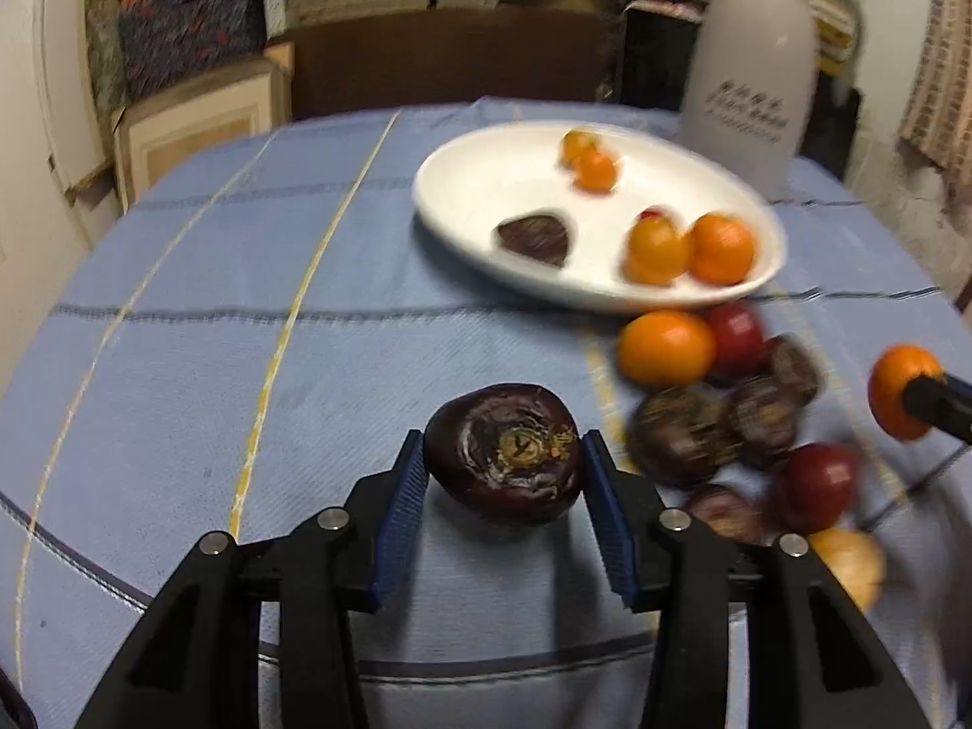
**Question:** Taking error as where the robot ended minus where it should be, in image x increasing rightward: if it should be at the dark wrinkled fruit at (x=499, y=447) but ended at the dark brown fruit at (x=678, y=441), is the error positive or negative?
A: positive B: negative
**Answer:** A

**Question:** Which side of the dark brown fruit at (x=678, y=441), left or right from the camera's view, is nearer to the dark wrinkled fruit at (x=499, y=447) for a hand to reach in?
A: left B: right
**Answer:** A

